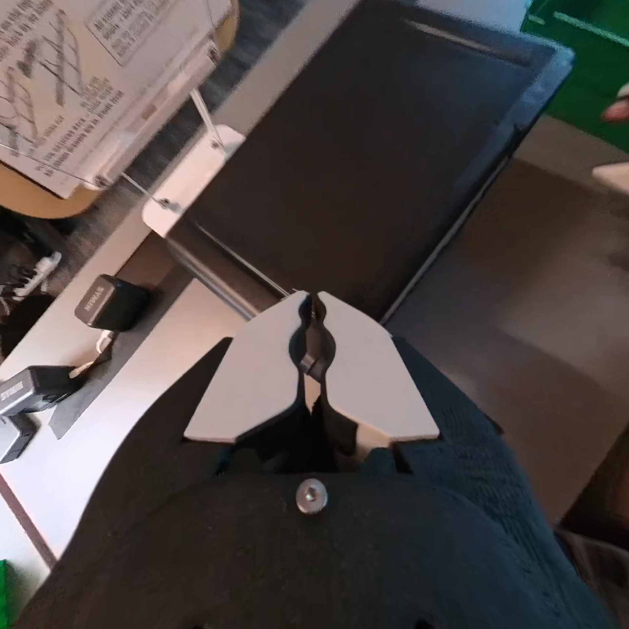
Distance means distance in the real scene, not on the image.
How far is point (137,279) located from point (239,45)?
Answer:
70.8 inches
How far is point (334,271) located from point (484,449)?
Answer:
4.8 inches
How far is point (578,248) located from point (237,47)?
Answer:
78.2 inches
how far away is point (578,248) from the camera in this shot
Answer:
13.3 inches
distance camera point (334,271)
Answer:
6.4 inches
Depth ordering question: point (165,176) in front of point (239,45) relative to the camera?
Answer:
Yep
Distance of point (137,279) from the lens?
Answer:
17.7 inches
